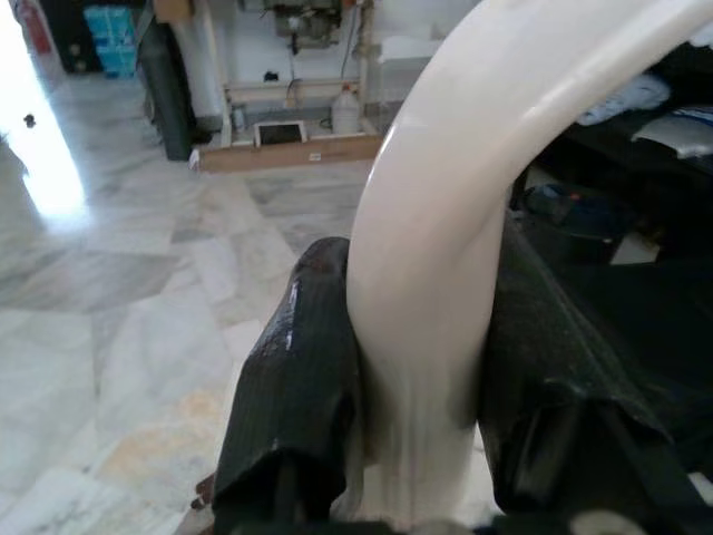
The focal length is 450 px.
depth at the spot at pixel <387, 512> - 3 in
nearer of the spot at pixel <370, 310> and the spot at pixel <36, 503> - the spot at pixel <370, 310>
closest between the spot at pixel <106, 389> and the spot at pixel <207, 516> - the spot at pixel <207, 516>
the spot at pixel <582, 239> camera depth - 42 in
